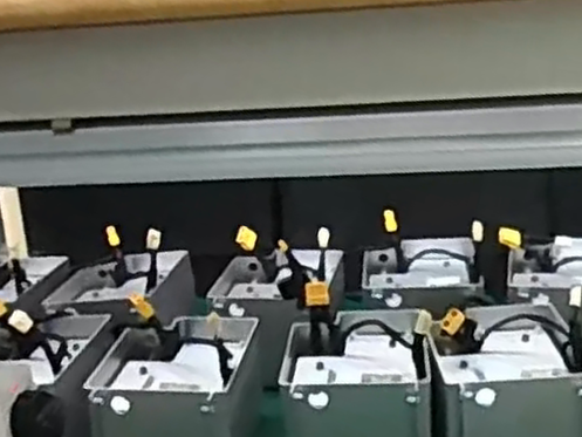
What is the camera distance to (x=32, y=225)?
1166mm

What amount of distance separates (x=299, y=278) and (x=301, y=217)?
9.65 inches

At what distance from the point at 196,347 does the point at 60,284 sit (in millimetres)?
250

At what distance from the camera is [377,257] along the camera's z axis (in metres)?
1.01

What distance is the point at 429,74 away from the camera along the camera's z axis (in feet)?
1.45

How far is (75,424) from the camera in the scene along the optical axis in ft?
2.57

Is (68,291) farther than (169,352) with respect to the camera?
Yes

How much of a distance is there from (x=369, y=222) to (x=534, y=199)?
0.23 metres

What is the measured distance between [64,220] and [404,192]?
1.453 ft

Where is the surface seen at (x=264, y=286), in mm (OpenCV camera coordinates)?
(-31, 77, 983)

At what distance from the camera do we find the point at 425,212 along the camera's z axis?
1023 millimetres

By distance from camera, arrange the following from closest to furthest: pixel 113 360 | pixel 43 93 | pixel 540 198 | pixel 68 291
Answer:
pixel 43 93, pixel 113 360, pixel 68 291, pixel 540 198

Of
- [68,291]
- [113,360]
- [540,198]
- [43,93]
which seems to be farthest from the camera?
[540,198]

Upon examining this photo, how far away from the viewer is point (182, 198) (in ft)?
3.30

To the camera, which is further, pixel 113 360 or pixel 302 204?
pixel 302 204

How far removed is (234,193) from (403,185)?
0.20 meters

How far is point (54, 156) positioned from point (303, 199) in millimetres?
695

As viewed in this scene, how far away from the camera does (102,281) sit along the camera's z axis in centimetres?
101.8

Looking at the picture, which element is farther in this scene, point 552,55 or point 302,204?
point 302,204

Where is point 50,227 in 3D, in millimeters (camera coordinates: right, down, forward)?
(-323, 13, 1164)

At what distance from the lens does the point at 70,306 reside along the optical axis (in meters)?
0.94

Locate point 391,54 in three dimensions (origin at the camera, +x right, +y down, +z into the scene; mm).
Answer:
(51, -82, 432)

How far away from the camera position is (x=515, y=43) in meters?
0.43
